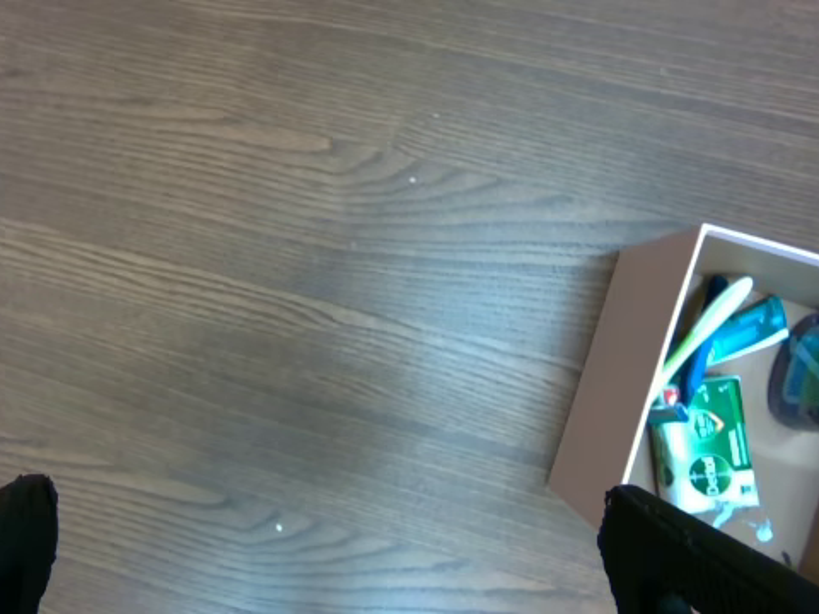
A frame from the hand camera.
- how far the green soap packet @ x=705, y=478 from gripper fingers
(1) 191.6 cm (2) 38.3 cm (3) 112.0 cm (4) 65.5 cm
- (2)
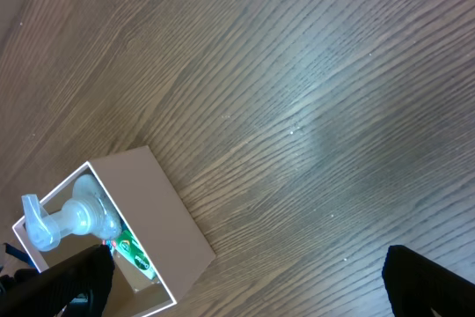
- how far the bottle @ x=86, y=216 from gripper fingers
(1) 27.2 cm (2) 39.2 cm
- (1)
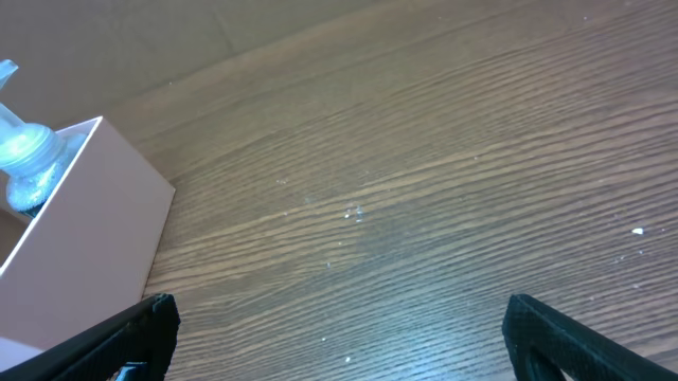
- how far the bottle @ x=36, y=152 from gripper fingers
(1) 28.1 cm (2) 54.6 cm
- (1)
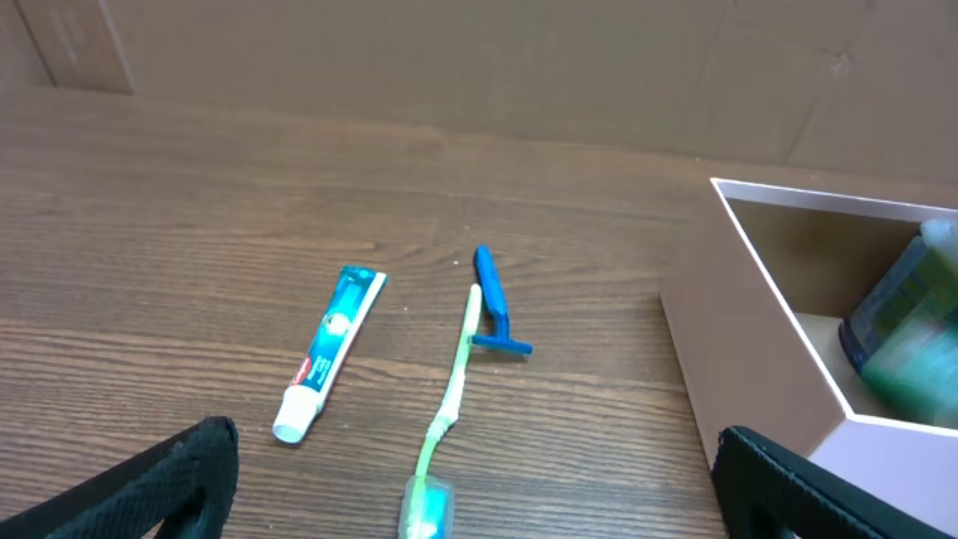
- how far the white-and-teal toothpaste tube @ x=361, y=285 from gripper fingers
(1) 26.0 cm (2) 15.0 cm (3) 45.1 cm
- (1)
